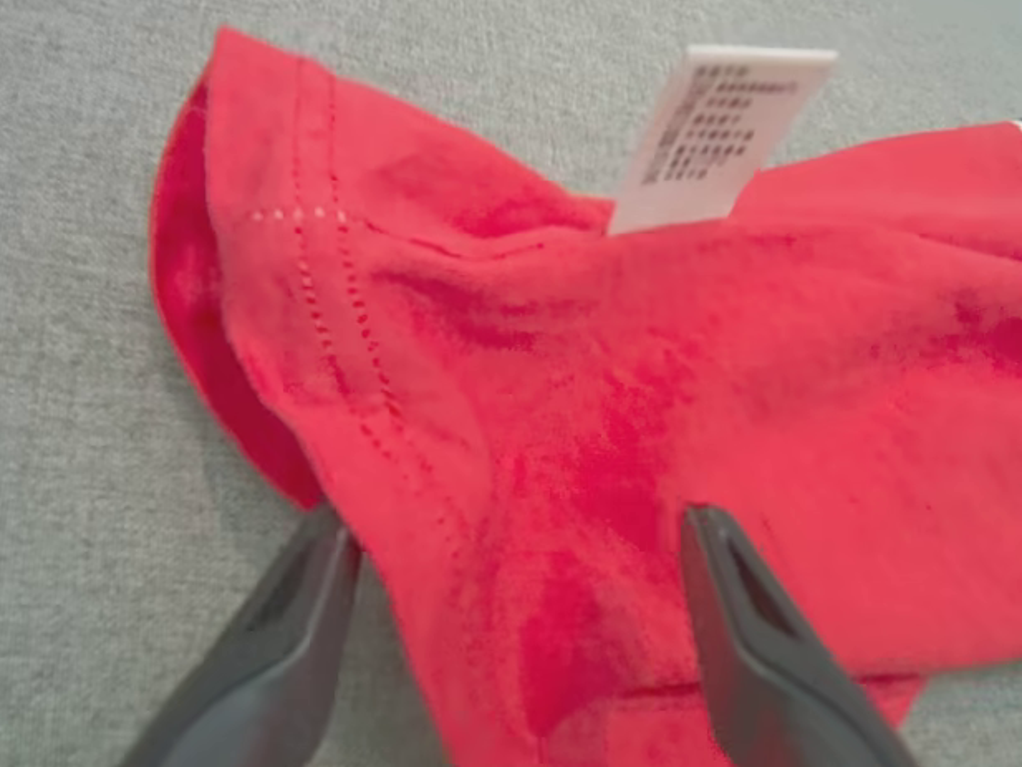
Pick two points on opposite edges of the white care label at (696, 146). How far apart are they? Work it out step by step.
Real span ~ 3.2 cm
Edge pixels: (637, 229), (767, 49)
Span in the image = sqrt((767 - 637)**2 + (229 - 49)**2) = 222 px
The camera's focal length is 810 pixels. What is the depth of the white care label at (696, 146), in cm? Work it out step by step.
Distance = focal length * real span / span in the image = 810 * 3.2 / 222 = 11.7 cm
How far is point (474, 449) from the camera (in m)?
0.11
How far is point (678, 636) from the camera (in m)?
0.12
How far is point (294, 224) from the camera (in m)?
0.11
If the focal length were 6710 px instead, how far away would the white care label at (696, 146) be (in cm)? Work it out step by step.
Distance = focal length * real span / span in the image = 6710 * 3.2 / 222 = 96.7 cm
